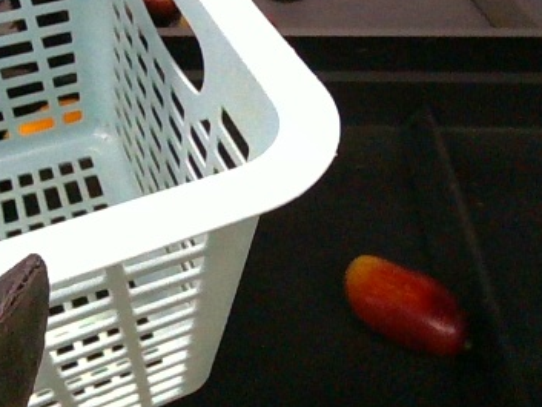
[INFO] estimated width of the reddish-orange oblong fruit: 0.07m.
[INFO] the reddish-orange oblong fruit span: 0.11m.
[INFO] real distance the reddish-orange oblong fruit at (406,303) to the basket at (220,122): 0.38m.
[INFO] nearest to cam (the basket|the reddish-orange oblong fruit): The basket.
